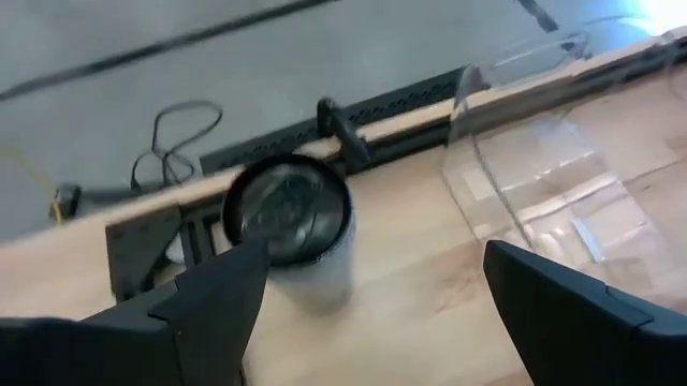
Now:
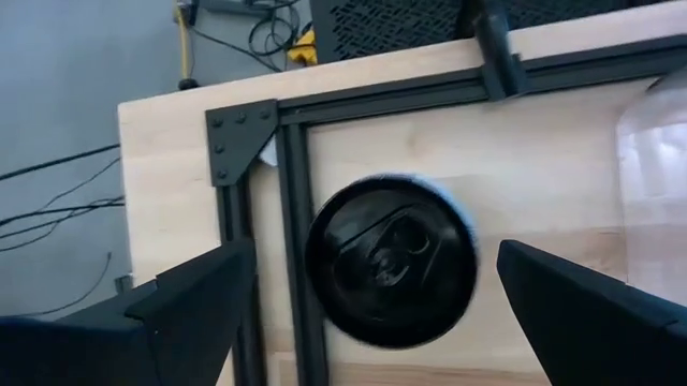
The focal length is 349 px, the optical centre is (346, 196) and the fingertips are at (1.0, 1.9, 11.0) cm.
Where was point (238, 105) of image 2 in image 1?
[142, 215]
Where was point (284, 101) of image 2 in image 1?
[187, 204]
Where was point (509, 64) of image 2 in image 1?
[359, 145]
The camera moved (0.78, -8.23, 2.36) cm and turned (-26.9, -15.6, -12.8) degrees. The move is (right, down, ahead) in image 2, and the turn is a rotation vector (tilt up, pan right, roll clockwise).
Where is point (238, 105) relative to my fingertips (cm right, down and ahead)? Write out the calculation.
In image 1: (142, 215)
Lens distortion: small
Without the rotation = (142, 215) rotated by (26.9, 15.6, 12.8) degrees = (259, 13)
Parallax in y = 13 - 105 = -92 px
Pixels from centre = 13 - 196 = -183 px
Depth = (focal length * move down - pixels from centre * move ahead) / parallax = (349 * (-8.23) - (-183) * 2.36) / (-92) = (-2872.27 - (-431.88)) / (-92) = -2440.39 / (-92) = 26.5 cm
Right of the camera = (x - centre x) * depth / focal length = (238 - 346) * 26.5 / 349 = -8.2 cm
Down from the camera = (y - centre y) * depth / focal length = (105 - 196) * 26.5 / 349 = -6.9 cm
Offset = (right, down, depth) - fingertips = (-8.2, -6.9, 26.5) - (1.0, 1.9, 11.0) = (-9.2, -8.8, 15.5) cm
Between the fingers? no
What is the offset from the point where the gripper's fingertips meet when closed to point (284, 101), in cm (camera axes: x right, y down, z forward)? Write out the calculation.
In image 1: (187, 204)
Lens distortion: small
Without the rotation = (187, 204) rotated by (26.9, 15.6, 12.8) degrees = (301, 8)
Parallax in y = 8 - 101 = -93 px
Pixels from centre = 8 - 196 = -188 px
Depth = (focal length * move down - pixels from centre * move ahead) / parallax = (349 * (-8.23) - (-188) * 2.36) / (-93) = (-2872.27 - (-443.68)) / (-93) = -2428.59 / (-93) = 26.1 cm
Right of the camera = (x - centre x) * depth / focal length = (284 - 346) * 26.1 / 349 = -4.6 cm
Down from the camera = (y - centre y) * depth / focal length = (101 - 196) * 26.1 / 349 = -7.1 cm
Offset = (right, down, depth) - fingertips = (-4.6, -7.1, 26.1) - (1.0, 1.9, 11.0) = (-5.6, -9.0, 15.1) cm
Between the fingers? no
